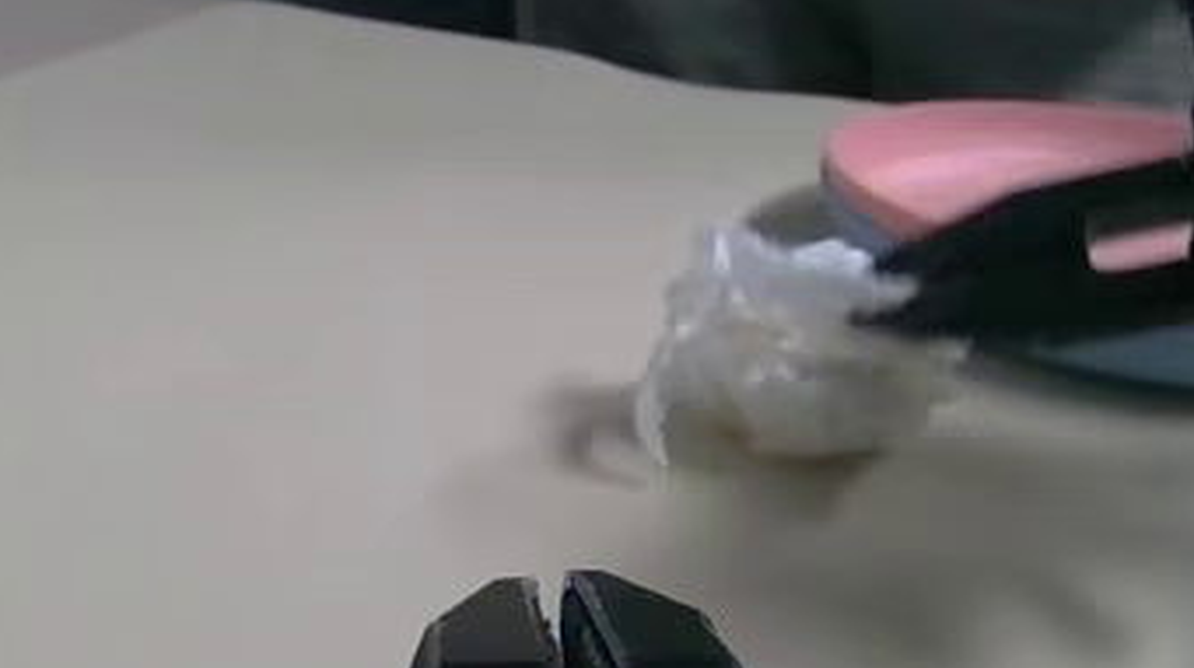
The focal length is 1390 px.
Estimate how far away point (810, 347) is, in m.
0.300
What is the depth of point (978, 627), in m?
0.274
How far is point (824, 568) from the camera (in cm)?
29.0
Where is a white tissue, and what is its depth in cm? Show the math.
Pixel: (761, 354)
Edges: (793, 247), (801, 457)
Apparent span = √((801 − 793)² + (457 − 247)²) = 210 px
True span ≈ 4.8 cm
Distance = focal length × true span ÷ apparent span = 1390 × 4.8 ÷ 210 = 31.8 cm
